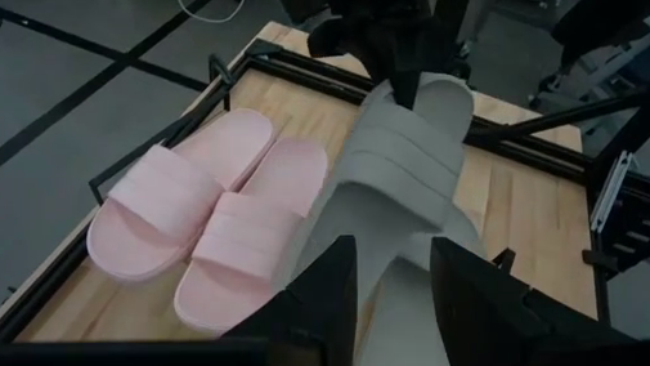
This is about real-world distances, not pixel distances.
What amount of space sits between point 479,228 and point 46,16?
8.543ft

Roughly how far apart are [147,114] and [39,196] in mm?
568

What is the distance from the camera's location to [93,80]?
2.074 m

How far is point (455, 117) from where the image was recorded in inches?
14.19

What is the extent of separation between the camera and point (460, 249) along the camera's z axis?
0.094 metres

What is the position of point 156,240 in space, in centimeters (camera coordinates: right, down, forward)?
(-16.1, 5.5, 41.3)

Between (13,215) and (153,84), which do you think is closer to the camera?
(13,215)

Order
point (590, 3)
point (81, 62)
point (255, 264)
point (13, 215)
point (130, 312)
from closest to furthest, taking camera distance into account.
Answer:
point (255, 264)
point (130, 312)
point (13, 215)
point (590, 3)
point (81, 62)

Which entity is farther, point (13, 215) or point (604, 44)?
point (604, 44)

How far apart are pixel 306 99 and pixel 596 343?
0.812 m

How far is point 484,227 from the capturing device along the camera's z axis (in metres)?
0.696

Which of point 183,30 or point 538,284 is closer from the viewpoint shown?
point 538,284

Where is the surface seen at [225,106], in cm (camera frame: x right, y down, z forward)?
(-18.2, -14.2, 78.8)

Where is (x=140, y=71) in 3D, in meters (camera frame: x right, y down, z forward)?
(-0.920, -0.560, 2.167)

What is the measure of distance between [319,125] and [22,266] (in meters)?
1.242

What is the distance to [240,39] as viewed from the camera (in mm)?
2477

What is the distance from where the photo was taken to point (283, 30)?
3.207 ft

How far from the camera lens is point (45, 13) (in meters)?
2.367

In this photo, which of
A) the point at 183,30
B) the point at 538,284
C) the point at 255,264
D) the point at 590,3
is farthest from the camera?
the point at 183,30

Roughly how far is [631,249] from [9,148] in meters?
2.133

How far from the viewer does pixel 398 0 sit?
0.309 metres

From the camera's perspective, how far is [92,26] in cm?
235.7

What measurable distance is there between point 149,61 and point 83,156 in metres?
0.705
